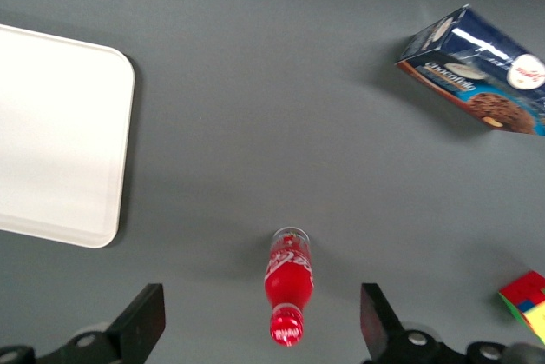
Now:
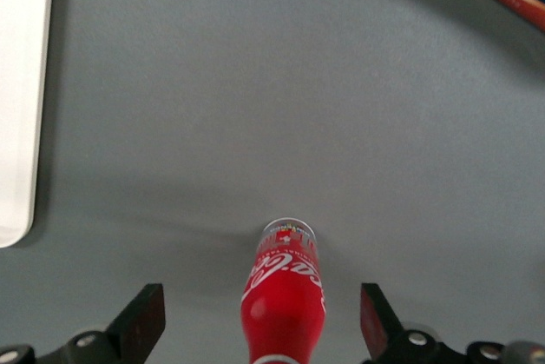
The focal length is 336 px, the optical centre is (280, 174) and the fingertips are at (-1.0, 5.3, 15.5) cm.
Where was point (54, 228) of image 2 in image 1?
[132, 225]
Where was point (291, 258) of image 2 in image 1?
[293, 254]
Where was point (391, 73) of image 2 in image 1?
[358, 131]
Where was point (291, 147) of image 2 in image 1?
[291, 179]
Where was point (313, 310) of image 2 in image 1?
[306, 284]
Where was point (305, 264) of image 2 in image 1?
[302, 258]
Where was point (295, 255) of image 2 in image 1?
[295, 253]
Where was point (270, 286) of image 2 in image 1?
[281, 271]
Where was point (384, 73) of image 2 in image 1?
[353, 131]
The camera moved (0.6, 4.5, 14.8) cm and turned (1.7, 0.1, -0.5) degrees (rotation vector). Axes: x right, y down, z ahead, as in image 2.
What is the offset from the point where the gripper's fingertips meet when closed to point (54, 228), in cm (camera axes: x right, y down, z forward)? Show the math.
Same point in image 1: (132, 225)
Lens distortion: small
Without the rotation = (132, 225) rotated by (-1.7, -0.1, 0.5) degrees = (130, 234)
Parallax in x = 130 - 54 = 76 px
Pixels from centre = 130 - 280 = -150 px
Depth = (focal length * move right - pixels from centre * move ahead) / parallax = (336 * 0.6 - (-150) * 14.8) / 76 = (201.6 - (-2220)) / 76 = 2421.6 / 76 = 31.9 cm
Right of the camera: about -21.8 cm
Down from the camera: about 5.1 cm
From the fingertips = (right, down, depth) - fingertips = (-21.8, 5.1, 31.9) - (-1.0, 5.3, 15.5) = (-20.8, -0.2, 16.4) cm
Would closing now pinch that exact spot? no
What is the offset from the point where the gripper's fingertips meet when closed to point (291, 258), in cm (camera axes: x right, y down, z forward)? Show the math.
Same point in image 1: (293, 254)
Lens distortion: small
Without the rotation = (293, 254) rotated by (-1.7, -0.1, 0.5) degrees = (292, 265)
Parallax in y = 265 - 258 = 7 px, too small to triangulate
Estimated depth: about 22.4 cm
Right of the camera = (x - centre x) * depth / focal length = (291 - 280) * 22.4 / 336 = 0.7 cm
Down from the camera = (y - centre y) * depth / focal length = (258 - 174) * 22.4 / 336 = 5.6 cm
From the fingertips = (right, down, depth) - fingertips = (0.7, 5.6, 22.4) - (-1.0, 5.3, 15.5) = (1.7, 0.3, 6.9) cm
Would closing now pinch that exact spot? no
